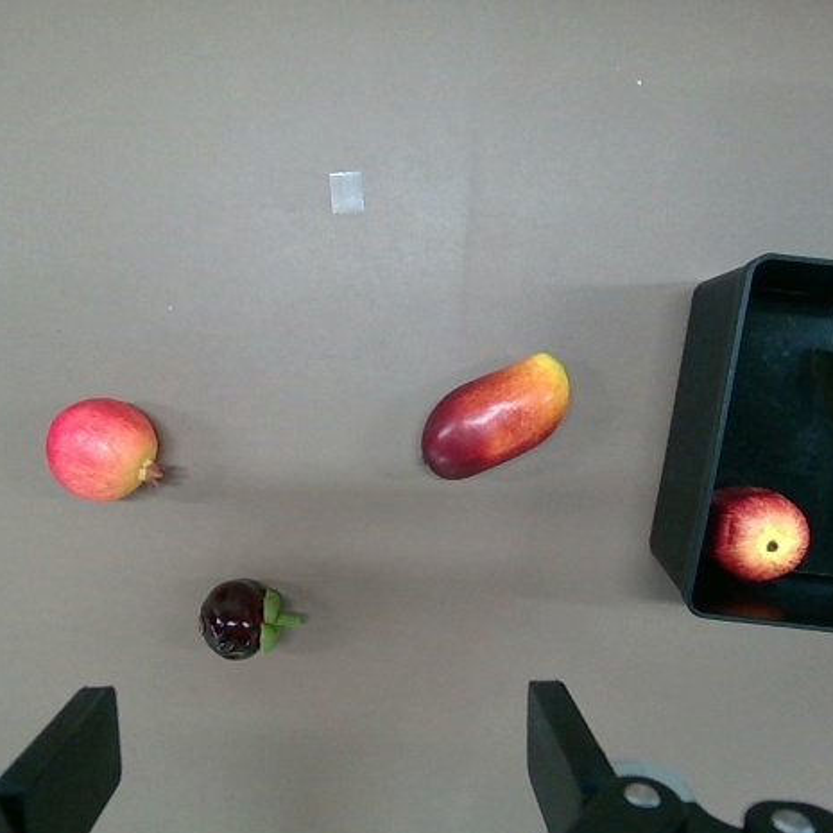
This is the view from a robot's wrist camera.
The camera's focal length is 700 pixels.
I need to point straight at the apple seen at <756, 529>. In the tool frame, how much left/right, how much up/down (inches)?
11.2 inches right; 1.2 inches down.
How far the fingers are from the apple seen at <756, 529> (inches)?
17.1 inches.
